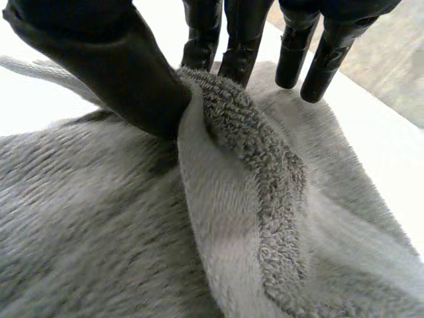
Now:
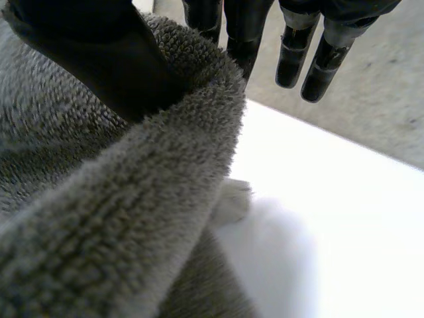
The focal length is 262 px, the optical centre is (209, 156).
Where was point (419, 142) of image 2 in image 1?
out of view
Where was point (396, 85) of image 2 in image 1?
out of view
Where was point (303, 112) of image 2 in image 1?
[380, 91]
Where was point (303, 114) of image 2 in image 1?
[380, 92]
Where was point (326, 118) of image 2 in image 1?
[404, 102]
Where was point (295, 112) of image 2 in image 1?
[372, 89]
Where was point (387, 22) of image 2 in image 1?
out of view
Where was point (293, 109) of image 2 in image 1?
[371, 85]
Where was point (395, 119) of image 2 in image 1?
out of view
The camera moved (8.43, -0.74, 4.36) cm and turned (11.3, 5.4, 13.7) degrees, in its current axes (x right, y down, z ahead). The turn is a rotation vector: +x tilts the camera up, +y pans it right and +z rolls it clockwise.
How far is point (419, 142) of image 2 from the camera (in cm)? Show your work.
Same point in image 1: out of view, so can't triangulate
Estimated depth ≈ 48.7 cm
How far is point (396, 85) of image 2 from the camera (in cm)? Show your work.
Same point in image 1: out of view, so can't triangulate
Estimated depth ≈ 49.1 cm
